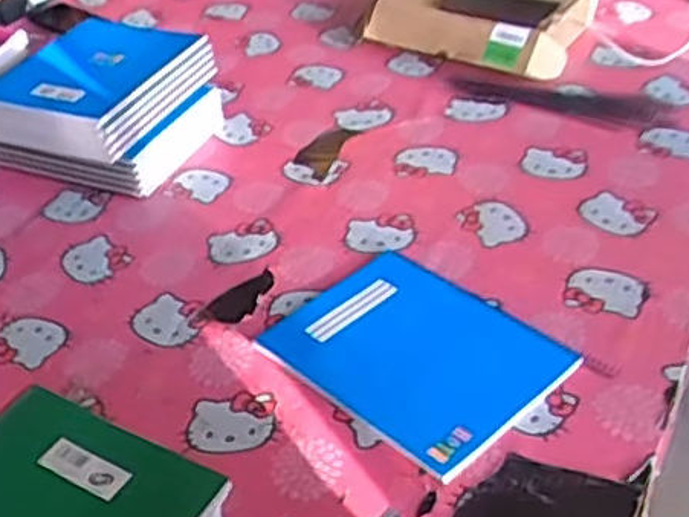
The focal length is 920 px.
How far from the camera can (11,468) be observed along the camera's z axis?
0.692 m

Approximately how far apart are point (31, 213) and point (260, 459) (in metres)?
0.550

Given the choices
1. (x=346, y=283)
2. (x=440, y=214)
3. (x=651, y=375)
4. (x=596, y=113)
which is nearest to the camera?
(x=651, y=375)

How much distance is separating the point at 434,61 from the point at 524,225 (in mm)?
522

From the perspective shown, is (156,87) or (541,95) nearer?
(156,87)

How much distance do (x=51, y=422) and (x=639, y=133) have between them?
3.162 feet

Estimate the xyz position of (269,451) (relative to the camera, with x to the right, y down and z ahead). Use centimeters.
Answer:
(-6.9, 17.8, 84.8)

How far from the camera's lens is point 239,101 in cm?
141.7

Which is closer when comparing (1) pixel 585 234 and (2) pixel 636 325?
(2) pixel 636 325

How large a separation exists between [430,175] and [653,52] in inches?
23.15

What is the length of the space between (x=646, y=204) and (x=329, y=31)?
2.350 ft

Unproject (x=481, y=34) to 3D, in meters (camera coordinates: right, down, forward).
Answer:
(0.223, -0.364, 1.514)

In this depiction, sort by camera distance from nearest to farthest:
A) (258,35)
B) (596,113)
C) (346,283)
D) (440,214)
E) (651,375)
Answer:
1. (651,375)
2. (346,283)
3. (440,214)
4. (596,113)
5. (258,35)

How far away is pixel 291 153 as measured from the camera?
1314mm

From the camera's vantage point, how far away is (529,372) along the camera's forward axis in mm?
920

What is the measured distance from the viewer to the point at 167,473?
68.3 cm

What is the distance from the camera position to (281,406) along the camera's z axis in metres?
0.891

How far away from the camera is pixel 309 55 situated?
5.182ft

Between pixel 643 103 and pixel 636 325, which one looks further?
pixel 643 103

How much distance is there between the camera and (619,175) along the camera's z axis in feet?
4.075

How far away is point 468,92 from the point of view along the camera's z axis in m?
1.444

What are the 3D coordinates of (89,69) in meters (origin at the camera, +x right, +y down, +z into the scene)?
(-0.349, -0.258, 1.243)

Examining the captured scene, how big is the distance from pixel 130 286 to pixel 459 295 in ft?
1.224
